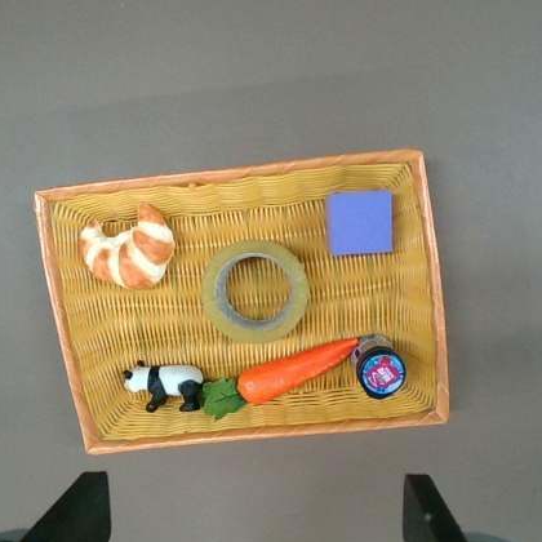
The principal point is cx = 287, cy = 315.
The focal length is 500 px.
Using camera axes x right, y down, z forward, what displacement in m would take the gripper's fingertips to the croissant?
-0.150, -0.121, 0.356

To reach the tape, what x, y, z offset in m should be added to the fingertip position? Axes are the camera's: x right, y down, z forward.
-0.041, -0.048, 0.369

